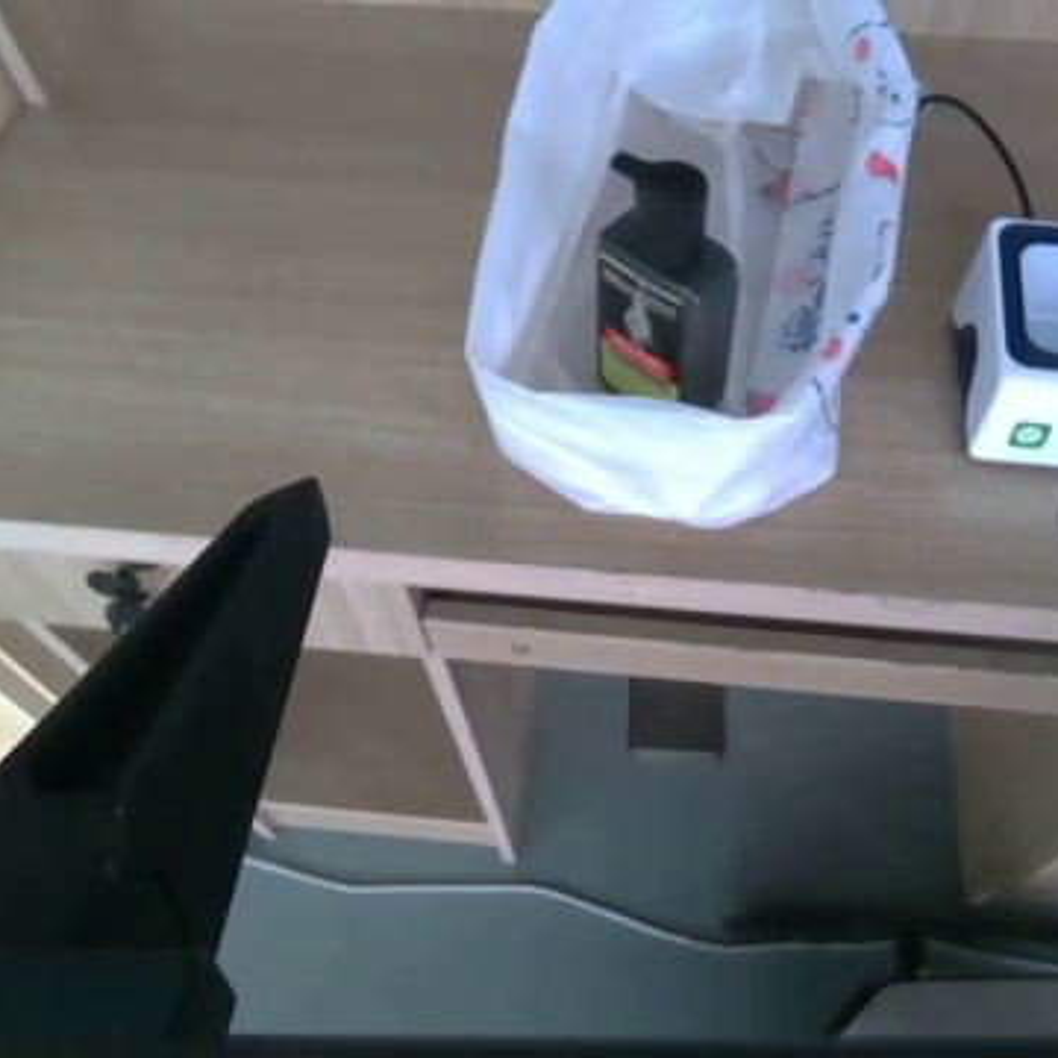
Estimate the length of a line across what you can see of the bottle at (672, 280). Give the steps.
Actual span: about 6.2 cm
Edge pixels: (598, 280), (736, 280)
Apparent span = 736 - 598 = 138 px
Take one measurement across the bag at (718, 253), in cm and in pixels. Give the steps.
Actual span: about 16.8 cm
Edge pixels: (490, 219), (888, 279)
Apparent span = sqrt((888 - 490)^2 + (279 - 219)^2) = 402 px
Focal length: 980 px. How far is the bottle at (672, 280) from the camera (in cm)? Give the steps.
Depth = focal length * actual span / apparent span = 980 * 6.2 / 138 = 44.0 cm
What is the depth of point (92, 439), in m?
0.484
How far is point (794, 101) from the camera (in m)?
0.571
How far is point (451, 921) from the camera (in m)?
1.020
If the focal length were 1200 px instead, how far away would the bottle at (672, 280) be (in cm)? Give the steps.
Depth = focal length * actual span / apparent span = 1200 * 6.2 / 138 = 53.9 cm
